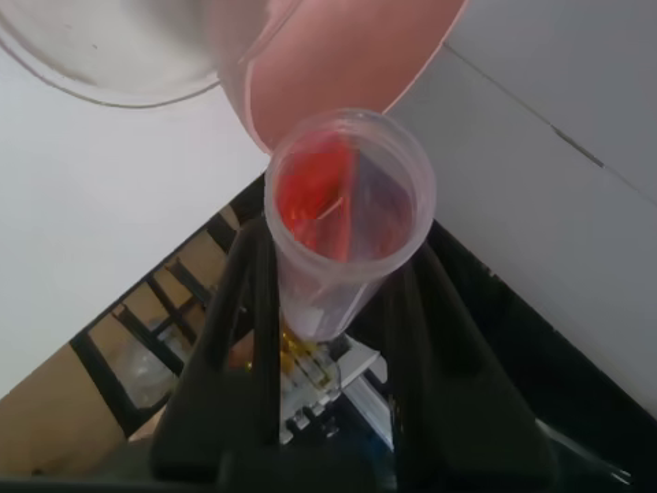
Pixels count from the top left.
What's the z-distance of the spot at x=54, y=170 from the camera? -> 22.0 cm
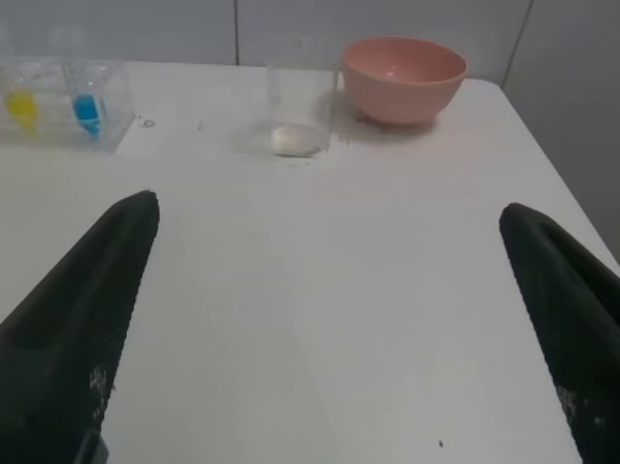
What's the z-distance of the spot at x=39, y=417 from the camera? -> 6.4 cm
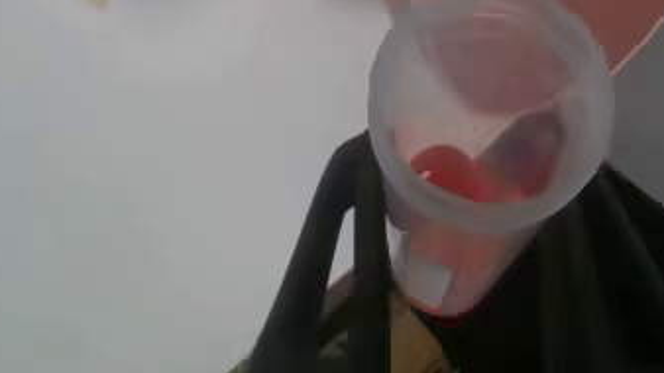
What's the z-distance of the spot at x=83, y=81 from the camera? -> 23.1 cm
